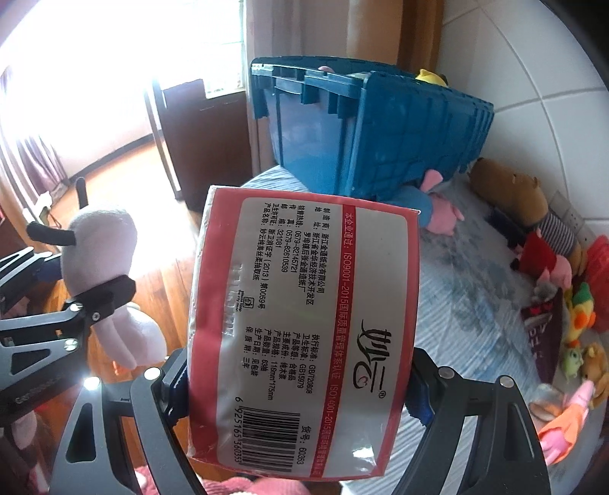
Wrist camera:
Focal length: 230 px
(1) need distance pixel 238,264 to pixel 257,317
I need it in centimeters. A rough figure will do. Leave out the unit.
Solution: 2
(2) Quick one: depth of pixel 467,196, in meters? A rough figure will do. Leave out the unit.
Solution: 0.57
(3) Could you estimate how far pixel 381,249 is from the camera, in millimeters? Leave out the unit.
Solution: 76
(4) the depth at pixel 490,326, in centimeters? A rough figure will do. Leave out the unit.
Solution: 32
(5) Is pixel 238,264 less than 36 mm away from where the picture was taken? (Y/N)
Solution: N
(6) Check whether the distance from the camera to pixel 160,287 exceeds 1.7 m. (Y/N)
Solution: N
